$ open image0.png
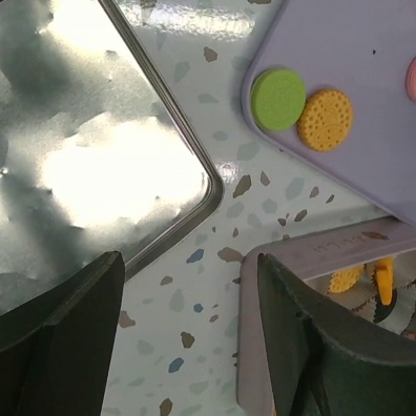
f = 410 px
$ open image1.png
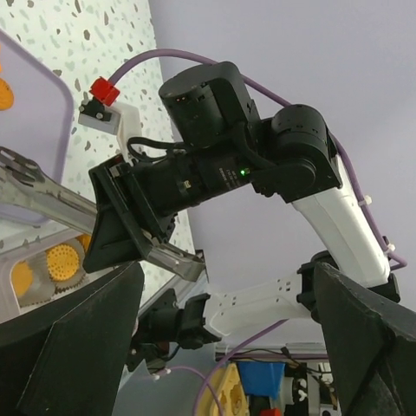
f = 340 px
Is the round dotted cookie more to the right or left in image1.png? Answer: left
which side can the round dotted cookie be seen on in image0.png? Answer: right
